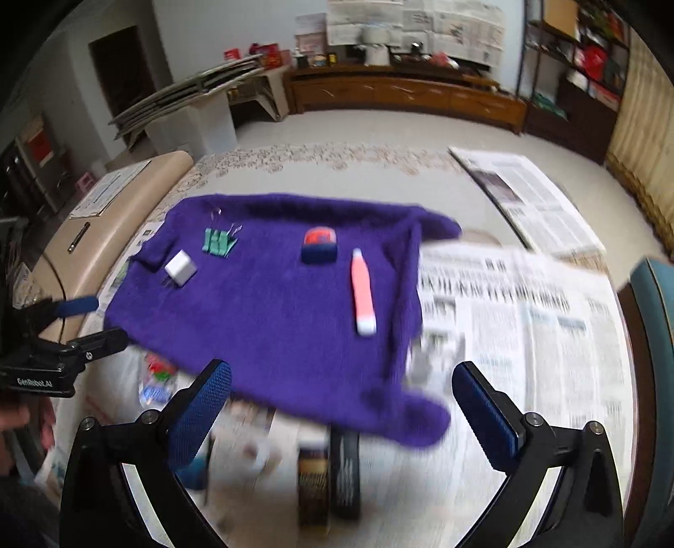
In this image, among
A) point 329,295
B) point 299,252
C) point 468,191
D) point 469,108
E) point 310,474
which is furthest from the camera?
point 469,108

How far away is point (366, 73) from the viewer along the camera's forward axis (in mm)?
1397

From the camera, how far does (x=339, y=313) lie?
22.9 cm

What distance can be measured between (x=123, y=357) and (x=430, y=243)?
0.385 metres

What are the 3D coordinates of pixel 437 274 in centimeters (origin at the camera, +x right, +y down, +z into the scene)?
(9.6, -1.3, 24.9)

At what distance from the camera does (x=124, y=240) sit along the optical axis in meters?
0.334

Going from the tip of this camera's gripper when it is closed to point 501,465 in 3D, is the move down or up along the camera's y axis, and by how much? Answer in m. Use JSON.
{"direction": "down", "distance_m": 0.021}

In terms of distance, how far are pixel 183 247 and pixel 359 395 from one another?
28.9 centimetres

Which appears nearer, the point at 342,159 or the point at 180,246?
the point at 180,246

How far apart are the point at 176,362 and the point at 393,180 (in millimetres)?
348

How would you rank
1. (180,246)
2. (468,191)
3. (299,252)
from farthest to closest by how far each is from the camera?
(468,191), (180,246), (299,252)

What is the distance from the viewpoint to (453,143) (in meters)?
1.264

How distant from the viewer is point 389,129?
1391mm

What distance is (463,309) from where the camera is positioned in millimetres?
225

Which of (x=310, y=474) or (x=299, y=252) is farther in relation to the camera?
(x=299, y=252)

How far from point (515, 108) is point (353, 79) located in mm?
1217

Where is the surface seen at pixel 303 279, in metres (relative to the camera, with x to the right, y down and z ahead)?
(-0.038, -0.008, 0.253)

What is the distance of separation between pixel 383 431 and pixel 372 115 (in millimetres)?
1939

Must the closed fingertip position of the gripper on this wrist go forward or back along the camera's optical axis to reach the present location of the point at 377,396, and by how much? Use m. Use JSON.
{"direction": "forward", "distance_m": 0.031}

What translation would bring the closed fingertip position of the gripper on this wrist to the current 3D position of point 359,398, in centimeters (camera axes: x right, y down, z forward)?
(1.2, 4.3, 4.8)

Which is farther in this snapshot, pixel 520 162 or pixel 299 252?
pixel 520 162

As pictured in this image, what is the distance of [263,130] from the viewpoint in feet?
5.170

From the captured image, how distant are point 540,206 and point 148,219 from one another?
66.9 cm

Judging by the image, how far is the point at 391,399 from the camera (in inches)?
5.95

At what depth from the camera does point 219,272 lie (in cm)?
26.9

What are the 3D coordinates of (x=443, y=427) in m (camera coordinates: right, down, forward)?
(0.075, 0.102, 0.161)

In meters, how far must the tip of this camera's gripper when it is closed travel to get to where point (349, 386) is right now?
0.074
